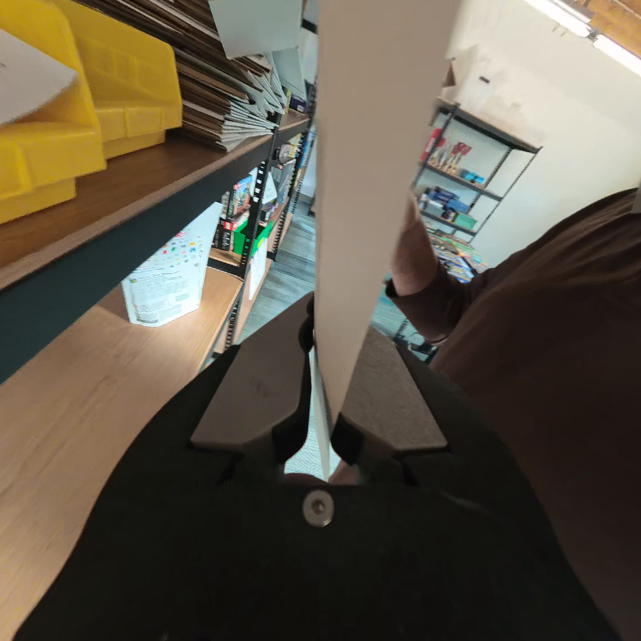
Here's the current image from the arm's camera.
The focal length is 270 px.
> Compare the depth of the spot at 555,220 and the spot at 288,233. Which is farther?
spot at 555,220
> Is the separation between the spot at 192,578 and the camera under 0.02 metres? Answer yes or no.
no
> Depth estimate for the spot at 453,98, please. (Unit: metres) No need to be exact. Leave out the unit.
3.2
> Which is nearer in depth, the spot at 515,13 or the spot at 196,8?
spot at 196,8
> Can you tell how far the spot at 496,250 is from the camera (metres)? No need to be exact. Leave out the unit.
4.7
